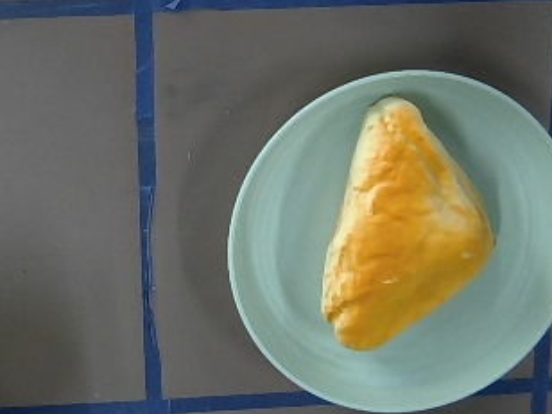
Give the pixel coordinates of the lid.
lid not visible
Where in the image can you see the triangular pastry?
(405, 224)
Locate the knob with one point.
not found
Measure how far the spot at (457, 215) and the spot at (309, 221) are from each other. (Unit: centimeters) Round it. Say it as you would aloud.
eight centimetres
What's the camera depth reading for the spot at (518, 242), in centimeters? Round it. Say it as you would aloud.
fifty centimetres
